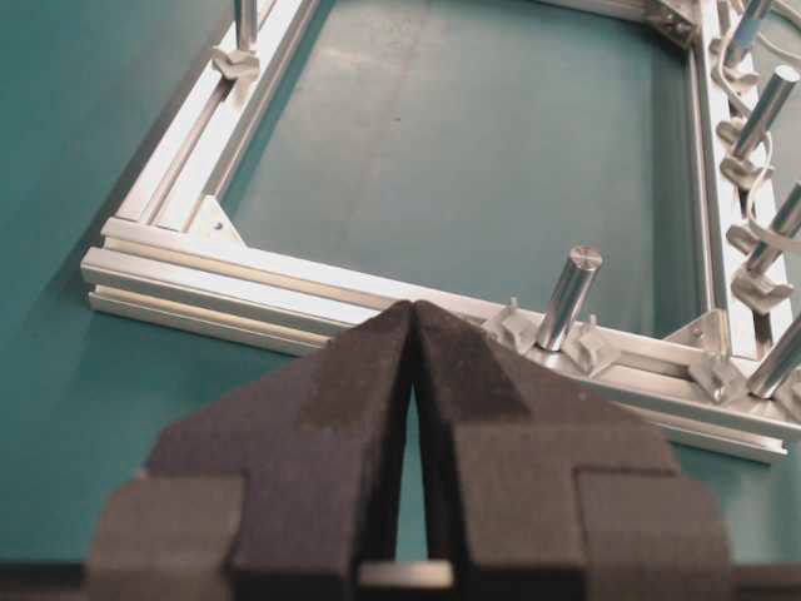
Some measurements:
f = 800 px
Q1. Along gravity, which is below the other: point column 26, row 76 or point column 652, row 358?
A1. point column 26, row 76

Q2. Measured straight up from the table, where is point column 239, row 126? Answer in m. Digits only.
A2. 0.019

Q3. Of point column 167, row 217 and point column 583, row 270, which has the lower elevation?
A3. point column 167, row 217

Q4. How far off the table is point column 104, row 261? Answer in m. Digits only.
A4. 0.026

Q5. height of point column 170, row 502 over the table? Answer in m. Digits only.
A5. 0.227

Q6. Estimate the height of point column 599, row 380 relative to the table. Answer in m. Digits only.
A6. 0.023

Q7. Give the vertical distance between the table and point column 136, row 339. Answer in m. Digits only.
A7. 0.000

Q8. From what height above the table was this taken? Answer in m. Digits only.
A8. 0.284

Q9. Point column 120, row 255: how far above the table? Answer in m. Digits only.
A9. 0.025

